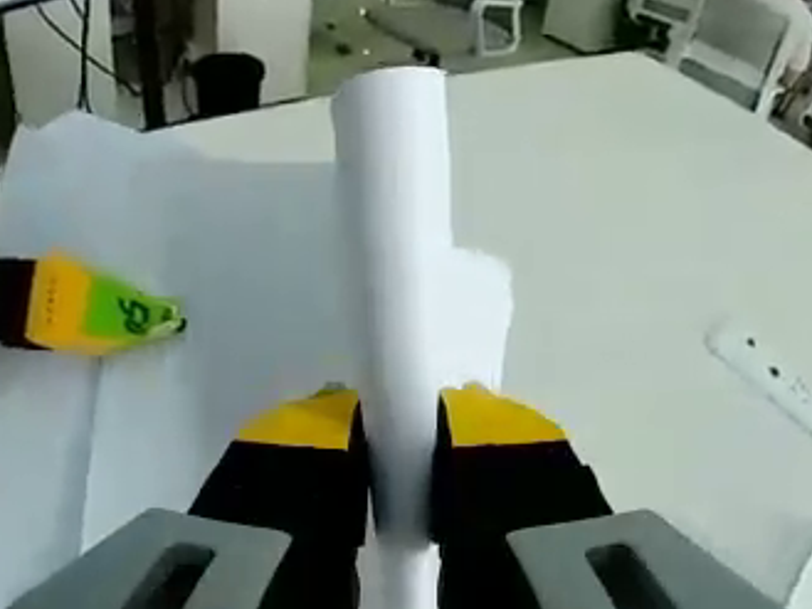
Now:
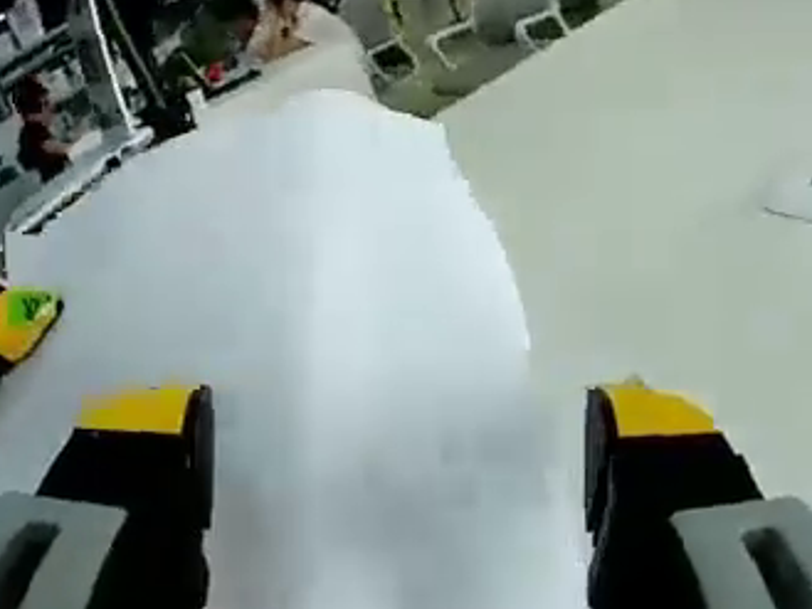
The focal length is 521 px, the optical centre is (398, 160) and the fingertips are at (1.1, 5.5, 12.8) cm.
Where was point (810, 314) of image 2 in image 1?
[724, 451]
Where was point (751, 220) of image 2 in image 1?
[691, 348]
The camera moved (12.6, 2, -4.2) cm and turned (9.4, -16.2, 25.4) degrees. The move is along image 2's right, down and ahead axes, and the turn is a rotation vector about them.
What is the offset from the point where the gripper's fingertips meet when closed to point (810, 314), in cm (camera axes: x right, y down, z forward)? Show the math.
Match in image 1: (724, 451)
Lens distortion: too large to triangulate
Estimated depth ≈ 18.1 cm
Right of the camera ≈ 19.5 cm
Down from the camera ≈ 7.3 cm
Offset = (right, down, depth) - fingertips = (19.5, 7.3, 18.1) - (1.1, 5.5, 12.8) = (18.4, 1.8, 5.3) cm
Would the fingertips close on that exact spot? no
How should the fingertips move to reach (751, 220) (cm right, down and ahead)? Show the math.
Match in image 1: (691, 348)
Lens distortion: too large to triangulate
Estimated depth ≈ 25.8 cm
Right of the camera ≈ 21.1 cm
Down from the camera ≈ 3.6 cm
Offset = (right, down, depth) - fingertips = (21.1, 3.6, 25.8) - (1.1, 5.5, 12.8) = (20.0, -1.9, 13.0) cm
Would the fingertips close on that exact spot? no
